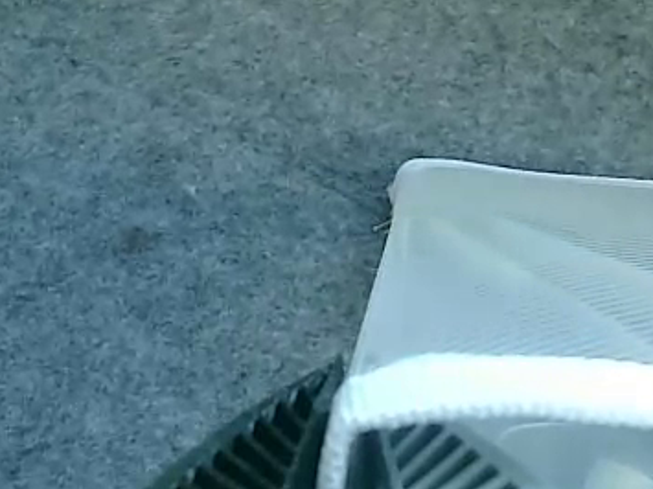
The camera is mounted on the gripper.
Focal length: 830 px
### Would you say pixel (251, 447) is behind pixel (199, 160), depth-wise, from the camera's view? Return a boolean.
false

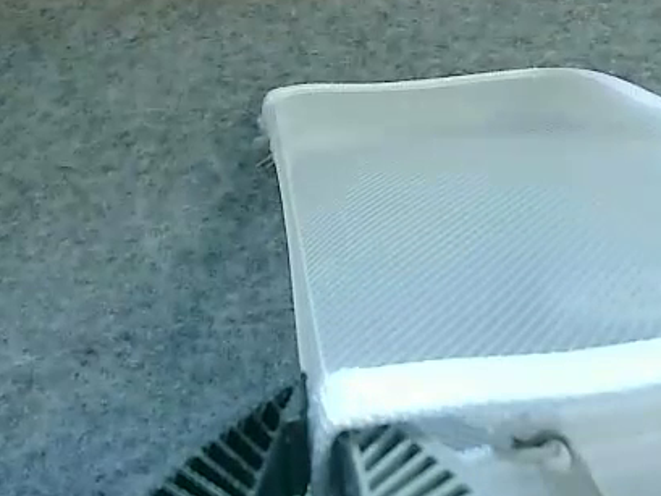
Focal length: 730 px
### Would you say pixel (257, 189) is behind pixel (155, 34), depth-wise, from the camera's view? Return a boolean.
false

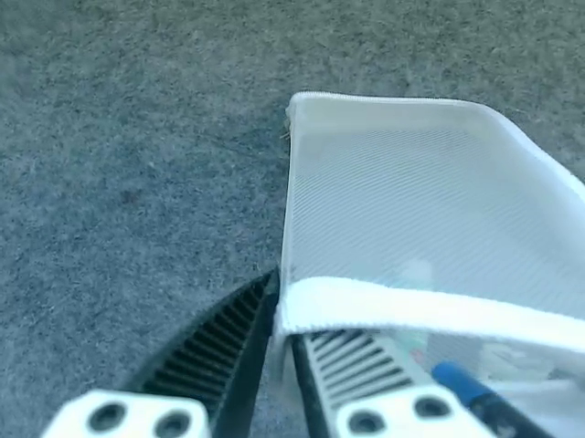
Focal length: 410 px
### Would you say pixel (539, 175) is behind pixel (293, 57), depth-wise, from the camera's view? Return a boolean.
false

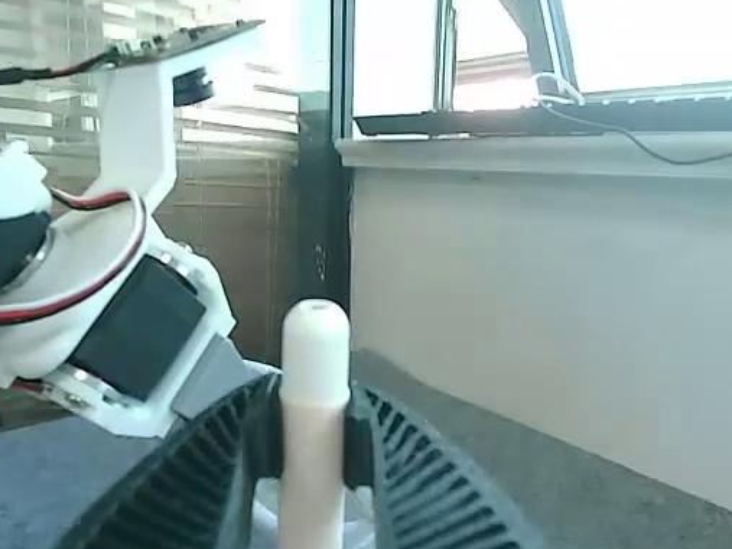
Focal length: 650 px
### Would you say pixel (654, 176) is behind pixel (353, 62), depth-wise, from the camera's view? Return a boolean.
false

